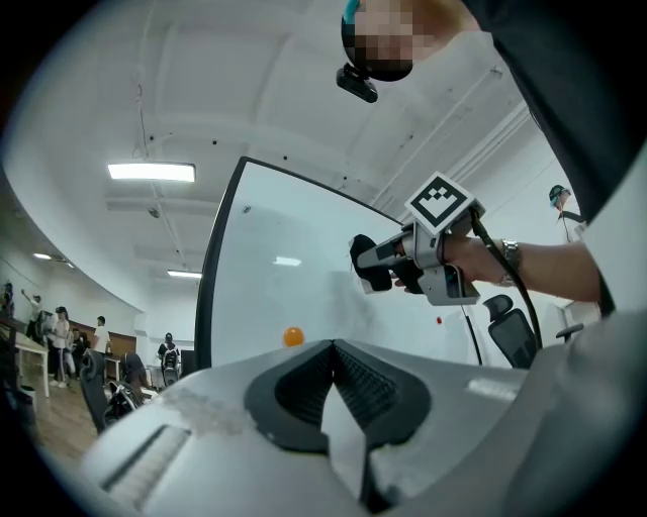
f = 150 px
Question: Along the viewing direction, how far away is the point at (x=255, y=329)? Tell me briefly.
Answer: Approximately 188 mm.

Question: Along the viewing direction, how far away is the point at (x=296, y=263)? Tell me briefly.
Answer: Approximately 277 mm.

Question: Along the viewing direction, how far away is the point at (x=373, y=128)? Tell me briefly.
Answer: Approximately 1734 mm.

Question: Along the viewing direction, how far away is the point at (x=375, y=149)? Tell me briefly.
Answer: Approximately 2045 mm.

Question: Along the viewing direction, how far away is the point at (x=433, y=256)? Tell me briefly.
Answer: Approximately 173 mm.

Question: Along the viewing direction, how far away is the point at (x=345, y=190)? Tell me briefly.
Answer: Approximately 2845 mm.

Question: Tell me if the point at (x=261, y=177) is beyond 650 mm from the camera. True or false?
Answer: false

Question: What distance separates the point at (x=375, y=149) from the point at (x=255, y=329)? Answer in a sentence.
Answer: They're about 2770 mm apart.

